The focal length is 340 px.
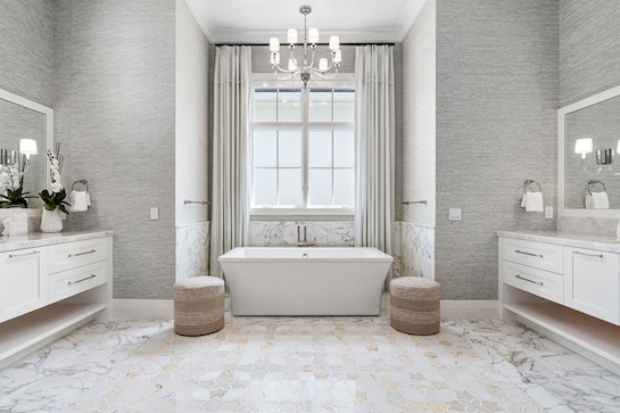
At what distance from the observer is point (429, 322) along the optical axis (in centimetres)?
282

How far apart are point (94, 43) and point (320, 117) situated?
8.20 feet

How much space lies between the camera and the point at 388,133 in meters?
4.18

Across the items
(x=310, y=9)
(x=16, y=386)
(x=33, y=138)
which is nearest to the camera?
(x=16, y=386)

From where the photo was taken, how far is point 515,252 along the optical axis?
302 cm

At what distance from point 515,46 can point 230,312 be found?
376 cm

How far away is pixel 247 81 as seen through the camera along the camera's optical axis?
4218 mm

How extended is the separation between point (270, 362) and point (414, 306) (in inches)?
50.0

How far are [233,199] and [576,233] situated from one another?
3.44 m

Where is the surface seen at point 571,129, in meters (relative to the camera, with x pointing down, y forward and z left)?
(-0.70, 3.15, -2.37)

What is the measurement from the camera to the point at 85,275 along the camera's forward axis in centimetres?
288

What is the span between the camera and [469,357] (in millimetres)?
2394

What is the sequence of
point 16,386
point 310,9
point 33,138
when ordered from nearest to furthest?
point 16,386 → point 33,138 → point 310,9

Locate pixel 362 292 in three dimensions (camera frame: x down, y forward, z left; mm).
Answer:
(829, 3263, -499)

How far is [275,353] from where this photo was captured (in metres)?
2.47

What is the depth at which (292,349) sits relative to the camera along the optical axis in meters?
2.53

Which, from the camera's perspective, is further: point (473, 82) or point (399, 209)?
point (399, 209)

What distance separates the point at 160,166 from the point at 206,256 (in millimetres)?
1305

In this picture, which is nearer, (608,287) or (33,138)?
(608,287)

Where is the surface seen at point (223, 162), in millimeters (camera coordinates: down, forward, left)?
(-530, 4160, 1044)

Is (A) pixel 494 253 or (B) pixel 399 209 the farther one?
(B) pixel 399 209

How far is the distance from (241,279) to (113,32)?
8.53ft

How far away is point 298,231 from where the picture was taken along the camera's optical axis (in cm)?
431
